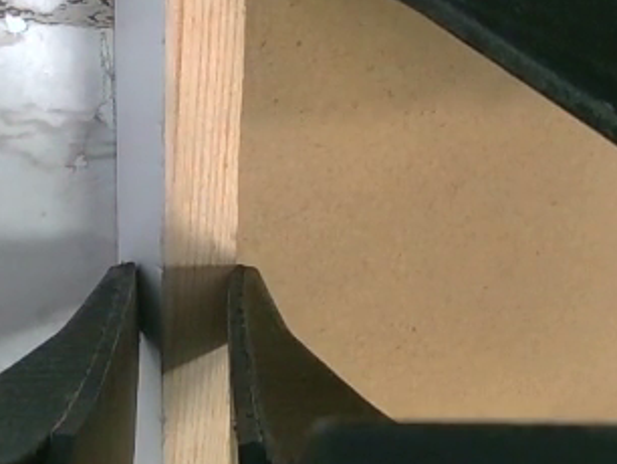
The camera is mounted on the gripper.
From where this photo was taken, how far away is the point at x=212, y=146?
131mm

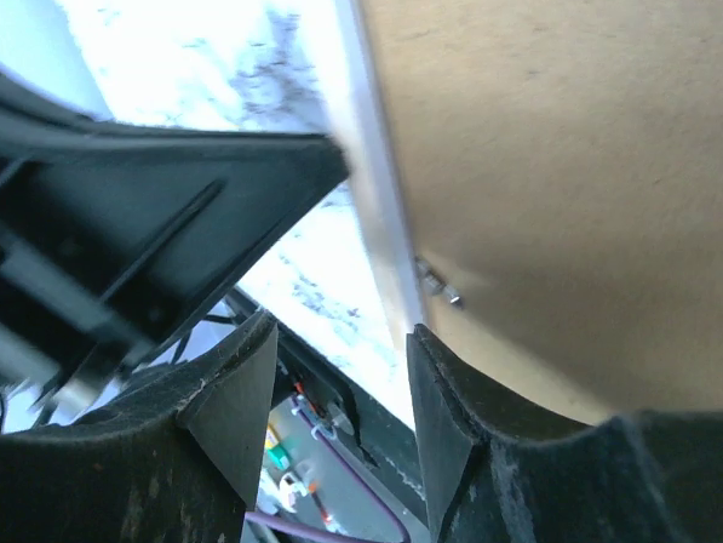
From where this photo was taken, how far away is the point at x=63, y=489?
48mm

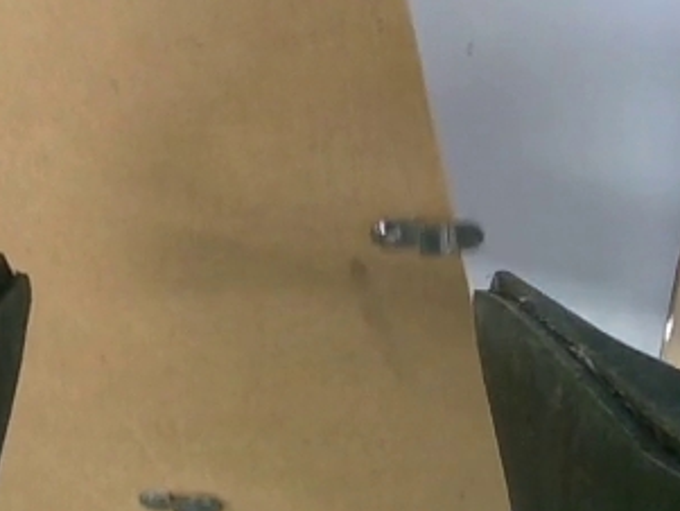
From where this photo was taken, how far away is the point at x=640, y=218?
304mm

